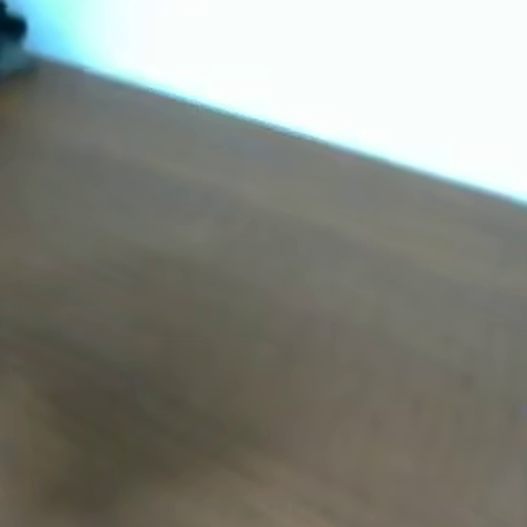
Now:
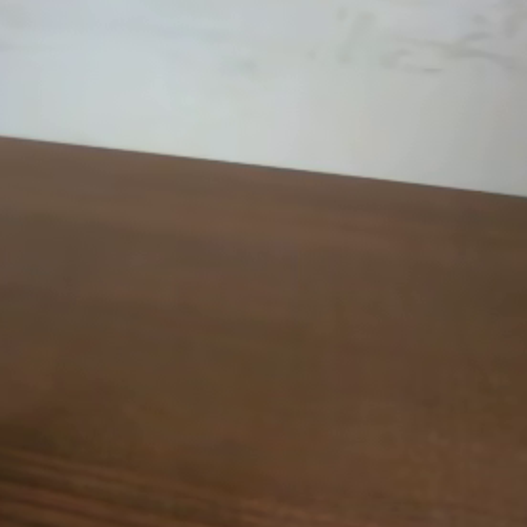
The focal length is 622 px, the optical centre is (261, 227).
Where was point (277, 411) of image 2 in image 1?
[445, 464]
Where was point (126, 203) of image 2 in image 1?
[337, 210]
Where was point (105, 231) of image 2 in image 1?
[316, 240]
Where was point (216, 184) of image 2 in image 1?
[420, 201]
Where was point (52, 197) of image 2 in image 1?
[273, 192]
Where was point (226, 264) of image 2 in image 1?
[419, 297]
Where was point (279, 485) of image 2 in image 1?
out of view
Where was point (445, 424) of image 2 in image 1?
out of view
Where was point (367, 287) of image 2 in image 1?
out of view
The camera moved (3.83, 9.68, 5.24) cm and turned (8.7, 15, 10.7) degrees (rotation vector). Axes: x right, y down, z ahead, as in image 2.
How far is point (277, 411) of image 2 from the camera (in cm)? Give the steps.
In image 1: (445, 464)
Lens distortion: small
With the camera's turn undone = (445, 464) rotated by (-8.7, -15, -10.7) degrees = (334, 539)
Shift in y = 539 - 411 = 128 px
Pixels from centre = 539 - 227 = 312 px
Depth = (focal length * move down - pixels from centre * move ahead) / shift = (622 * 9.68 - 312 * 5.24) / 128 = (6020.96 - 1634.88) / 128 = 4386.08 / 128 = 34.3 cm
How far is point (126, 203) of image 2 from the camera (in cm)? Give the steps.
In image 1: (337, 210)
Lens distortion: small
With the camera's turn undone = (337, 210) rotated by (-8.7, -15, -10.7) degrees = (178, 306)
Shift in y = 306 - 203 = 103 px
Pixels from centre = 306 - 227 = 79 px
Depth = (focal length * move down - pixels from centre * move ahead) / shift = (622 * 9.68 - 79 * 5.24) / 103 = (6020.96 - 413.96) / 103 = 5607 / 103 = 54.4 cm
